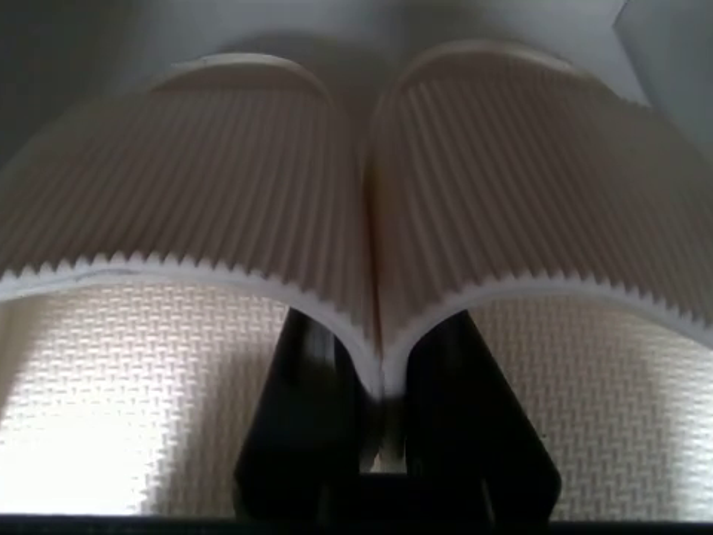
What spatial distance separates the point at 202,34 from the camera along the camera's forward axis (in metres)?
0.272

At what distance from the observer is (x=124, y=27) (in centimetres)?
26.2

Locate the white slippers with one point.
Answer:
(233, 193)

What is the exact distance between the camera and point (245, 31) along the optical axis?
273mm

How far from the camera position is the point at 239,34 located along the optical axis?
0.899 feet

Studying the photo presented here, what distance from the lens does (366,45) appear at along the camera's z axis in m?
0.278

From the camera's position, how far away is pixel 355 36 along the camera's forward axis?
276 millimetres
